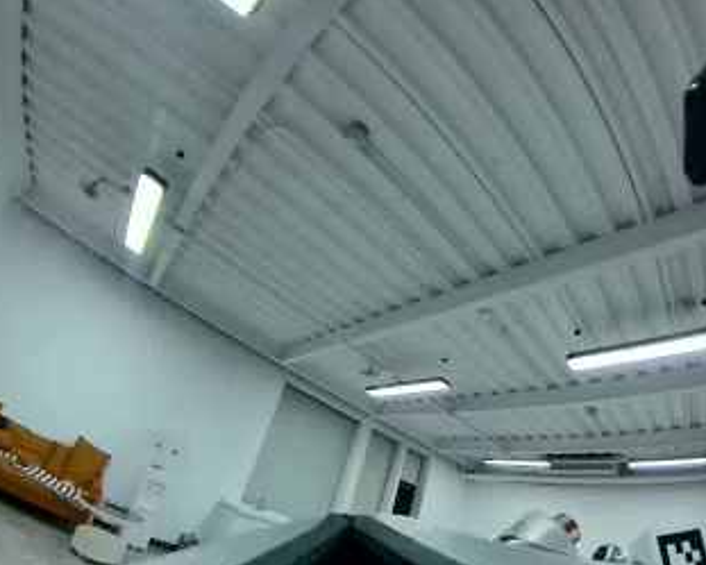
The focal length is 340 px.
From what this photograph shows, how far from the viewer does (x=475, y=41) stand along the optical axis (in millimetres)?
1428

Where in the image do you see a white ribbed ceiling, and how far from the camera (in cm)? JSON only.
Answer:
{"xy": [530, 69], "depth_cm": 143.6}

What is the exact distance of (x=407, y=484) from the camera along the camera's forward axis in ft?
18.810

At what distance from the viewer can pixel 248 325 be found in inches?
170.55

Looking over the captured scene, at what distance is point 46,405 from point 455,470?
7093 mm

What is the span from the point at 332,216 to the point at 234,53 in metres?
1.229

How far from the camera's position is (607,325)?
8.124 ft

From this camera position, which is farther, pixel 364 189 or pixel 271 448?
pixel 271 448

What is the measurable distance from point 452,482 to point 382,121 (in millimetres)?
6916

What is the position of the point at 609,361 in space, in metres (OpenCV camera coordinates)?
(1.969, 0.539, 2.228)

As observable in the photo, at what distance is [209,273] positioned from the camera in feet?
11.764

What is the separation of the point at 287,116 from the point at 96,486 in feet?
11.914

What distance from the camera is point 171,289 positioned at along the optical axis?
395.4 centimetres

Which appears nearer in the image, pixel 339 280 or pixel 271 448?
pixel 339 280

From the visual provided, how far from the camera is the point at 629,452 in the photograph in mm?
4176

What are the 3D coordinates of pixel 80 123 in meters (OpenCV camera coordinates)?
(-2.181, -1.386, 2.326)

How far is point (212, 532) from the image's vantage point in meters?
3.204

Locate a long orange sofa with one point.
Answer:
(23,452)

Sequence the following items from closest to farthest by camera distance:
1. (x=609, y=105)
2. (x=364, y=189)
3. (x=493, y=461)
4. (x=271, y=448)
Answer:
(x=609, y=105) < (x=364, y=189) < (x=271, y=448) < (x=493, y=461)
